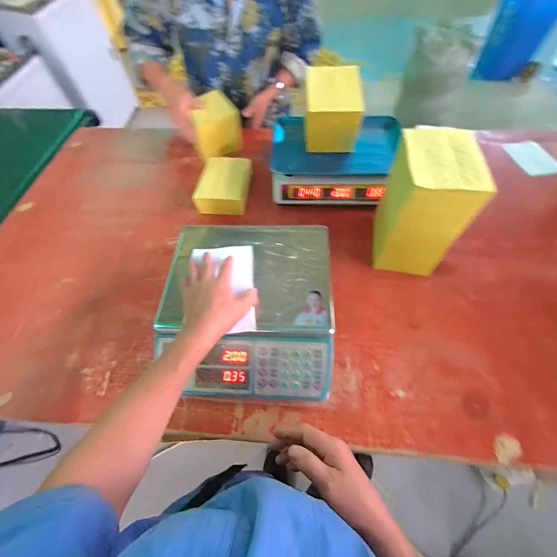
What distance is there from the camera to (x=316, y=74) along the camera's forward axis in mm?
613

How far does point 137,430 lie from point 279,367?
21.3cm

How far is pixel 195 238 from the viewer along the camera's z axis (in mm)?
537

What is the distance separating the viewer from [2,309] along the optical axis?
608 mm

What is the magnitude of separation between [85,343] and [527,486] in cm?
161.6

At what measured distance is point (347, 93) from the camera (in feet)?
1.967

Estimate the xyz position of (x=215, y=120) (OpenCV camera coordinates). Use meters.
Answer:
(-0.167, -0.420, 0.721)

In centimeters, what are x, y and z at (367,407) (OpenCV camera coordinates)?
(15.0, 21.9, 45.9)

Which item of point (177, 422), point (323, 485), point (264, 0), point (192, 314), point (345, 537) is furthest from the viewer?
point (264, 0)

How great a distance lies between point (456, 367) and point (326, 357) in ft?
0.811

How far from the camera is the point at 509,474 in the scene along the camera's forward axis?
1.047 metres

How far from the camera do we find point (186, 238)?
21.06 inches

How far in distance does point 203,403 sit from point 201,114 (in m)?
0.719

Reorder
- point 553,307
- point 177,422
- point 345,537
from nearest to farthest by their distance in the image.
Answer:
1. point 345,537
2. point 177,422
3. point 553,307

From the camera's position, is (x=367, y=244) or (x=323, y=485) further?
(x=367, y=244)

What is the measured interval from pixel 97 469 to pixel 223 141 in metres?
0.767

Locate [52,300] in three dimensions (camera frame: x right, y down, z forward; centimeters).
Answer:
(-48.6, 4.8, 58.1)

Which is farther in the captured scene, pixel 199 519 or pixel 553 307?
pixel 553 307

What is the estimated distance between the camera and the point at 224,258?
1.568 ft

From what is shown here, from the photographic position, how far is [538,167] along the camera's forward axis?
73.2 cm

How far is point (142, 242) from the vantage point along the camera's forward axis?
67.6 cm

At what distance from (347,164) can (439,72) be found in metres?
1.721

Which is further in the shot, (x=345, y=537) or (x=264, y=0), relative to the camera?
(x=264, y=0)
